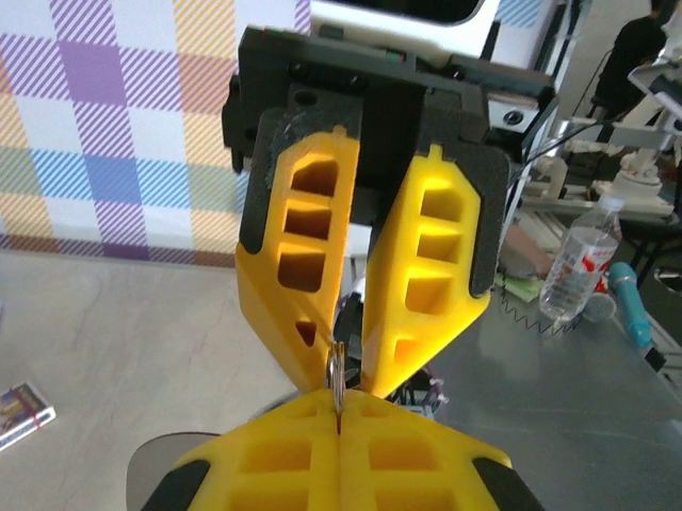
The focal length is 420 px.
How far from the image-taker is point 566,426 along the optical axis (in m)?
0.54

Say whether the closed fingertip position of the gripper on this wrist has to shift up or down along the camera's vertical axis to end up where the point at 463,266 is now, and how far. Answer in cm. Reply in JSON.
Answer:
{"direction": "up", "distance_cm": 3.3}

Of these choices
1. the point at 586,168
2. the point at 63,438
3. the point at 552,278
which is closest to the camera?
the point at 63,438

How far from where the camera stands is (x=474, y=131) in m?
0.12

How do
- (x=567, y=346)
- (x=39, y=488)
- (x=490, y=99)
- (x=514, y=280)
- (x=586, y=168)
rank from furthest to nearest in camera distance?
(x=586, y=168)
(x=514, y=280)
(x=567, y=346)
(x=39, y=488)
(x=490, y=99)

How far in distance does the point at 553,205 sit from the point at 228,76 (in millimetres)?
919

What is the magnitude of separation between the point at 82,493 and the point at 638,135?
89.7cm

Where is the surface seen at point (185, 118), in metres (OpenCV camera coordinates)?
(-0.245, -0.227, 0.684)

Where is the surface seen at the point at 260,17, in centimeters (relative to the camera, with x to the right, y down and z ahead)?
(-10.8, -34.9, 60.5)

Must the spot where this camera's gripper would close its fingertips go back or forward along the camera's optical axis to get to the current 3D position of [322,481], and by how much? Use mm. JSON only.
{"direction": "back", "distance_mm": 34}

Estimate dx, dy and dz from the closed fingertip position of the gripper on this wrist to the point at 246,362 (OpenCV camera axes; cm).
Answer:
(-12.2, 11.0, 48.0)

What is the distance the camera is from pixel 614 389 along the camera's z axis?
60.2cm

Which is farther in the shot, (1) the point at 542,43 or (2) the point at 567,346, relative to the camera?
(2) the point at 567,346

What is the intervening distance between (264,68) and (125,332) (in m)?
0.57

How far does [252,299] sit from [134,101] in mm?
695

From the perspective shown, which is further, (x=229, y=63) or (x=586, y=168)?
(x=586, y=168)

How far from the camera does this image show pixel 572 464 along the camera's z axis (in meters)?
0.49

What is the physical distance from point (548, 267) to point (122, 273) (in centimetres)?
78.5

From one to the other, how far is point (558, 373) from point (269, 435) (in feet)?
2.17

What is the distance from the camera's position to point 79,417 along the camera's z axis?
475 millimetres

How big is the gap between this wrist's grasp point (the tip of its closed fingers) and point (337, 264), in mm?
34

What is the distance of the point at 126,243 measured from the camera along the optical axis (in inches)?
31.87

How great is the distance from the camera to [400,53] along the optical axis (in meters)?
0.13

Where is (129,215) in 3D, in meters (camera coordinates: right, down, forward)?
(-0.384, -0.077, 0.778)

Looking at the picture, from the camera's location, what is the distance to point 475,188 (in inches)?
4.34

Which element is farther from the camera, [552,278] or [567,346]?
[552,278]

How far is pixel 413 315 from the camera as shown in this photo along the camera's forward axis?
0.10 metres
